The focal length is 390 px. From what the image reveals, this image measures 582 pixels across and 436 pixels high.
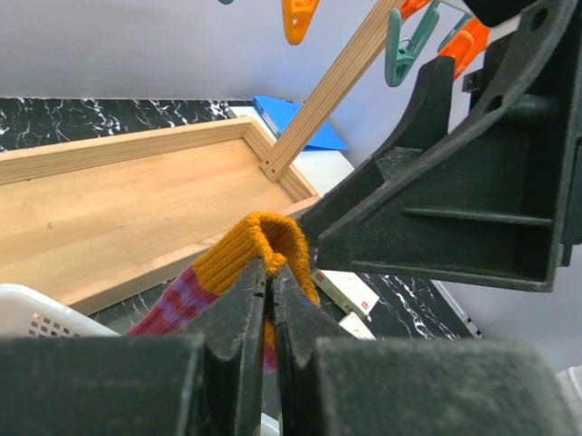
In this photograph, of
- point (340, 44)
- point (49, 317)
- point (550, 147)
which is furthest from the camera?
point (340, 44)

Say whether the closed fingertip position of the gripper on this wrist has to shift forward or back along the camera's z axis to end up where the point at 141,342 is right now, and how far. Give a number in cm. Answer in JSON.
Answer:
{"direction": "back", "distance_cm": 11.7}

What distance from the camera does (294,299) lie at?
102mm

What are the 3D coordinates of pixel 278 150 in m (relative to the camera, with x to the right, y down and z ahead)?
(-0.024, -0.129, 0.751)

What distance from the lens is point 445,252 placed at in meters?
0.149

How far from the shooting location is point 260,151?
31.60 inches

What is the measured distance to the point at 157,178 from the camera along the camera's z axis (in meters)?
0.650

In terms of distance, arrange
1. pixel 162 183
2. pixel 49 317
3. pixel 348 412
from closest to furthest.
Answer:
pixel 348 412 < pixel 49 317 < pixel 162 183

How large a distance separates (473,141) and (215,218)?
0.549 meters

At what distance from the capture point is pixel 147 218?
1.944 feet

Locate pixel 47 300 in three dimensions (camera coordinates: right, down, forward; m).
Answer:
(-0.231, 0.078, 0.360)

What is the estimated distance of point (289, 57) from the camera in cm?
91.1

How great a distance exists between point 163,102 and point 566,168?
77.5 centimetres

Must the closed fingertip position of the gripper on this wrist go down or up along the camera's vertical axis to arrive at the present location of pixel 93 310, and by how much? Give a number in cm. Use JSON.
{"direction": "down", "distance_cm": 9.4}

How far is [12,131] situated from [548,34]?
683 millimetres

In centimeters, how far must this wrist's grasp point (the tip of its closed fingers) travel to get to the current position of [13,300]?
32.4

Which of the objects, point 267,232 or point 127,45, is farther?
point 127,45

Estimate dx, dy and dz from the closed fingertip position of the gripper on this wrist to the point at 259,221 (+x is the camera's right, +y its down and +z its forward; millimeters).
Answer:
(-3, -18, 1)

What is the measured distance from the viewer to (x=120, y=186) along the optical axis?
1.976 ft

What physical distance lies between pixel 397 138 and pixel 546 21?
7.5 cm

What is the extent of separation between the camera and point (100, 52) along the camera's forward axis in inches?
25.59

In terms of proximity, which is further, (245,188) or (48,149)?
(245,188)

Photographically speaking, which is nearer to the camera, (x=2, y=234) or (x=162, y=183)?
(x=2, y=234)

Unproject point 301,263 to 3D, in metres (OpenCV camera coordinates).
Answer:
(0.004, 0.019, 0.159)

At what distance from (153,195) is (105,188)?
0.071 meters

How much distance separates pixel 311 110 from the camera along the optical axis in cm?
67.2

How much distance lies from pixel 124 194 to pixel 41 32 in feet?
0.896
